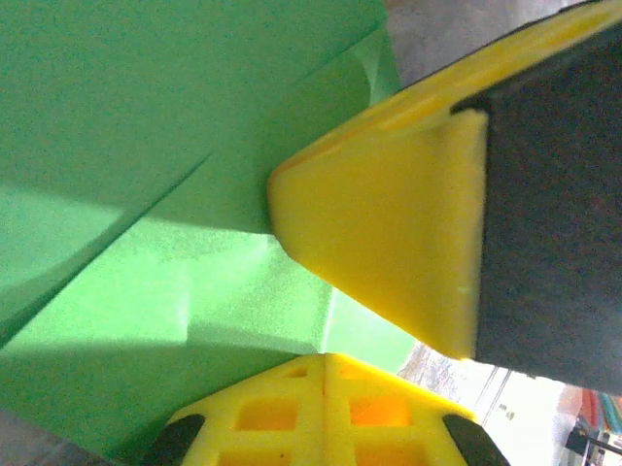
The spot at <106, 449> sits 6 cm from the camera.
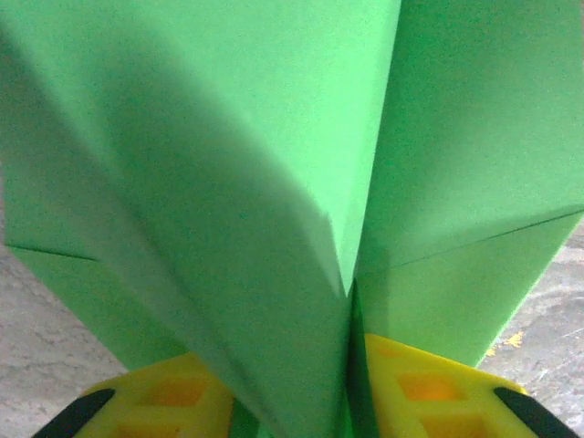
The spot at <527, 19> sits 7 cm from the camera.
